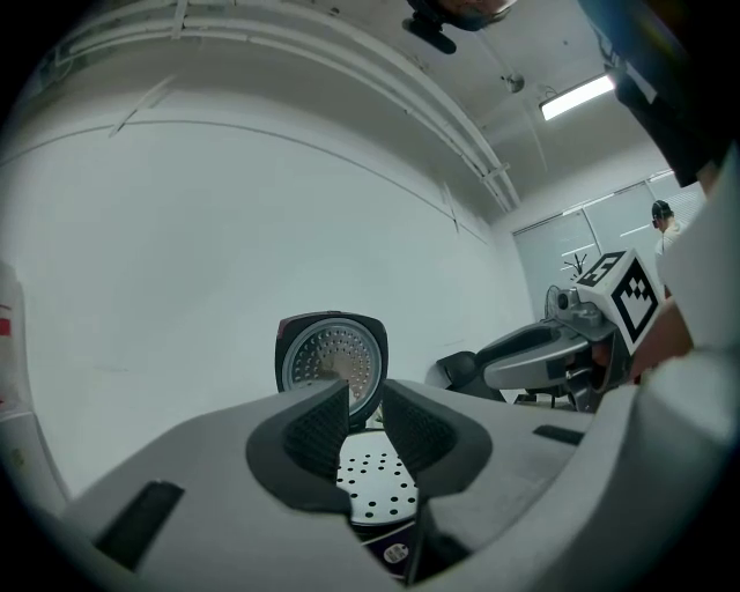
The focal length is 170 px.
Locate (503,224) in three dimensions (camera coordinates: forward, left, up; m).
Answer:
(2.276, -2.151, 1.131)

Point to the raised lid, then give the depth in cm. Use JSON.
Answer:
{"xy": [331, 359], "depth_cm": 36.8}

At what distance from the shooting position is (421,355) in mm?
870

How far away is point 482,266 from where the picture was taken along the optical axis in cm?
172.5

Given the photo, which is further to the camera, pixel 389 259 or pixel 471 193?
pixel 471 193

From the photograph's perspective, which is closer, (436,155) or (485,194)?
(436,155)

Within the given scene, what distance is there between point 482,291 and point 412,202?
110.6cm

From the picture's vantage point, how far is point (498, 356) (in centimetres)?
18.2

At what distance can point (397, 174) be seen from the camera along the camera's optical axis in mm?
1200

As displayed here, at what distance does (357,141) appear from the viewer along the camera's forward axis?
3.560ft

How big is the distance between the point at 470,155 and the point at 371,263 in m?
1.746

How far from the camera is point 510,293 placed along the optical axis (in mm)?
2134

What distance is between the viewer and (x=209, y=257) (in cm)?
45.5

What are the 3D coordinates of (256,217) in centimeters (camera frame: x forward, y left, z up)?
(56.9, 43.2, 29.8)

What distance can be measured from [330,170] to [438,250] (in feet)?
2.972

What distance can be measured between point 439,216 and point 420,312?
97.5 centimetres

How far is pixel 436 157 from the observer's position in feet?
6.447

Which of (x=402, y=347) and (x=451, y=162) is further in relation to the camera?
(x=451, y=162)
